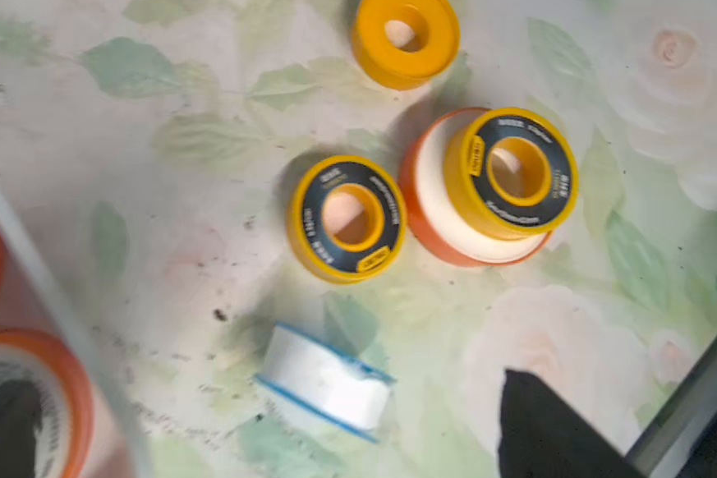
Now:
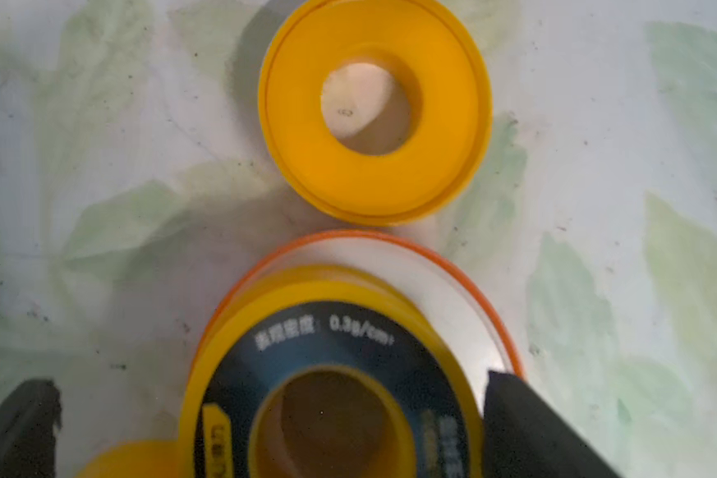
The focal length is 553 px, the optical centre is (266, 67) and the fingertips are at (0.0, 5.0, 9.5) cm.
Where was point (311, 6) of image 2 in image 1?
out of view
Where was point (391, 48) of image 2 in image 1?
[417, 9]
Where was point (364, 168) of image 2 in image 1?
[407, 57]
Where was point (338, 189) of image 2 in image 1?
[396, 65]
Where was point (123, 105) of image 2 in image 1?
[280, 27]
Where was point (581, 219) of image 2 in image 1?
[496, 99]
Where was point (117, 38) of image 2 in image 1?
out of view
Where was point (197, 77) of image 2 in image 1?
[317, 18]
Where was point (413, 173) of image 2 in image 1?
[427, 61]
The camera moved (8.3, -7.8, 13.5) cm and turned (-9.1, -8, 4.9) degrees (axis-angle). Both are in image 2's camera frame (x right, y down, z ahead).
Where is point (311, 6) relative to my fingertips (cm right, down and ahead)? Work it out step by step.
Match in image 1: out of view, so can't triangulate
Depth by eye ≈ 13.6 cm
Right of the camera = (x − centre x) × depth / focal length = (311 − 266) × 13.6 / 553 = 1.1 cm
Down from the camera = (y − centre y) × depth / focal length = (6 − 67) × 13.6 / 553 = -1.5 cm
Offset = (right, down, depth) − fingertips = (1.1, -1.5, 13.6) − (0.0, 5.0, 9.5) = (1.1, -6.5, 4.1) cm
Between the fingers? no
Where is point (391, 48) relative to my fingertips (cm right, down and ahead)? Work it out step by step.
Match in image 1: (417, 9)
Lens distortion: small
Corrected for the turn = (417, 9) rotated by (9.1, 8, -4.9) degrees = (500, -105)
Shift in y = -105 − 48 = -153 px
Pixels from centre = -105 − 67 = -172 px
Depth = (focal length × move down − pixels from centre × move ahead) / shift = (553 × (-7.8) − (-172) × 13.5) / (-153) = (-4313.4 − (-2322)) / (-153) = -1991.4 / (-153) = 13.0 cm
Right of the camera = (x − centre x) × depth / focal length = (391 − 266) × 13.0 / 553 = 2.9 cm
Down from the camera = (y − centre y) × depth / focal length = (48 − 67) × 13.0 / 553 = -0.4 cm
Offset = (right, down, depth) − fingertips = (2.9, -0.4, 13.0) − (0.0, 5.0, 9.5) = (2.9, -5.4, 3.5) cm
Between the fingers? no
